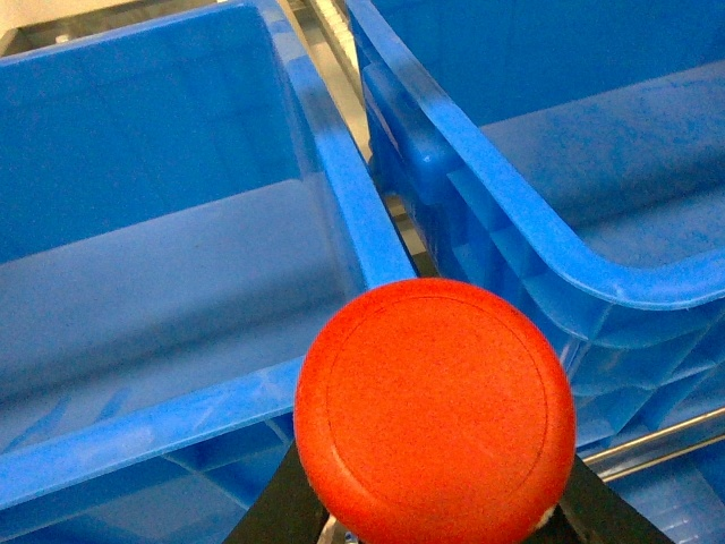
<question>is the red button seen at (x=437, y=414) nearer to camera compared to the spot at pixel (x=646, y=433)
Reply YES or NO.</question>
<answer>YES</answer>
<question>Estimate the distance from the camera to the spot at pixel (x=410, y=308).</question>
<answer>6.6cm</answer>
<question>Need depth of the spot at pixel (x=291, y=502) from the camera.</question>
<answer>6.6cm</answer>
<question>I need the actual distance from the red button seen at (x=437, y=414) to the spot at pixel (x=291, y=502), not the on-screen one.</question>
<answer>2.5cm</answer>
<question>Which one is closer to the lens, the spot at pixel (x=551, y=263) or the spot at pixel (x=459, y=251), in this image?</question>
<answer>The spot at pixel (x=551, y=263)</answer>
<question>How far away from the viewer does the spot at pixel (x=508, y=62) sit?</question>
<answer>40.3cm</answer>
